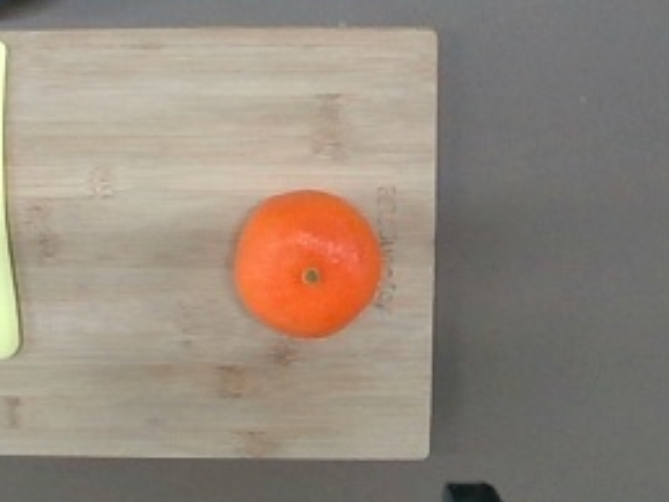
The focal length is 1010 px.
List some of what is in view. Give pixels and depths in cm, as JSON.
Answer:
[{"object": "orange", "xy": [305, 261], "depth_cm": 49.4}]

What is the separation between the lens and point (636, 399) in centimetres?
59.9

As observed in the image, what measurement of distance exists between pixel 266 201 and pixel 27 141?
0.436 ft

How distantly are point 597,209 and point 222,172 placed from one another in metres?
0.205

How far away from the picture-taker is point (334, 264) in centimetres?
49.7

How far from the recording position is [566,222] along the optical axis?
572 mm

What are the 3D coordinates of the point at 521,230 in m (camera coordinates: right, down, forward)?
(0.101, -0.013, 0.571)

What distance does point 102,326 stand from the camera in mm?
554

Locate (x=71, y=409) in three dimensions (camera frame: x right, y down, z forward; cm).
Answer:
(-14.7, 8.8, 56.4)

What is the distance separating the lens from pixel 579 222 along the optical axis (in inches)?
22.54

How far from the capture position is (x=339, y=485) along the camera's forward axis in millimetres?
596

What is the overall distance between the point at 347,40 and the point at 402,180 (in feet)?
0.265

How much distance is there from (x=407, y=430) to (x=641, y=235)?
167 mm

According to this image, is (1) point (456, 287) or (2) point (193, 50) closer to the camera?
(2) point (193, 50)

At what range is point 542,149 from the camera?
0.561m

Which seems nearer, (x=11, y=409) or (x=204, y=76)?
(x=204, y=76)

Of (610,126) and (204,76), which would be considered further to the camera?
(610,126)

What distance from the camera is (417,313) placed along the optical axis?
0.567m
